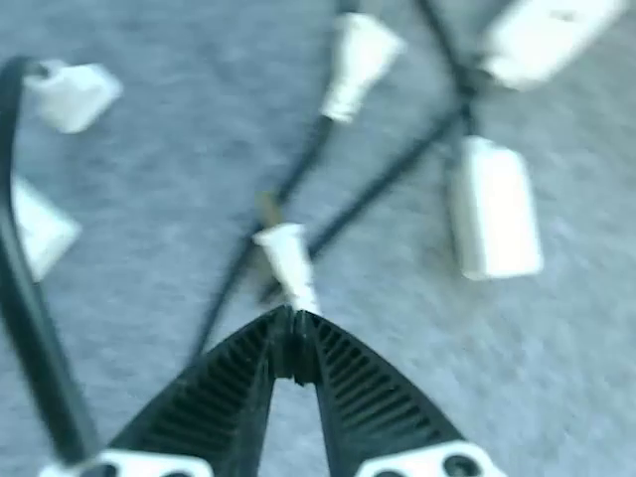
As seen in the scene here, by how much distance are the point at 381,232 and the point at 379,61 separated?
72 mm

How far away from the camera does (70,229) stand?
17.7 cm

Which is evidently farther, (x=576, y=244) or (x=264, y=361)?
(x=576, y=244)

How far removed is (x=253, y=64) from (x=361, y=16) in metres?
0.049

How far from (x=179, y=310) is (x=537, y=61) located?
0.586 ft

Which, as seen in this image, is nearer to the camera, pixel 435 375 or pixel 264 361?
pixel 264 361

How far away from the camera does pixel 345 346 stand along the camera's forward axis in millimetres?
111

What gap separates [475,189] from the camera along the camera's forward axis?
169mm

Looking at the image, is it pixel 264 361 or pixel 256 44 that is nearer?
pixel 264 361

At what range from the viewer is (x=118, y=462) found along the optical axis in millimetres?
76

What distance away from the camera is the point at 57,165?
17.6 centimetres

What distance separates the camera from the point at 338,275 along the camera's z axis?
18.9cm

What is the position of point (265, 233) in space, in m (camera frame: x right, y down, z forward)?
(-0.026, -0.002, 0.182)

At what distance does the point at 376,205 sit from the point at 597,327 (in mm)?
114

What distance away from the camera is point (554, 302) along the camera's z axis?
19.8 centimetres

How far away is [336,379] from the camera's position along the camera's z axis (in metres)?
0.099

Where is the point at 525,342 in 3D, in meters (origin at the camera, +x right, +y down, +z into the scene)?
(0.086, 0.045, 0.197)

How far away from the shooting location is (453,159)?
192mm

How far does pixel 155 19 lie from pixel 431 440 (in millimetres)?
181

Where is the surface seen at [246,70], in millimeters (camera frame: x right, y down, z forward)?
(-33, -69, 183)

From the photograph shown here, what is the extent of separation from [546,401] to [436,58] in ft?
0.515
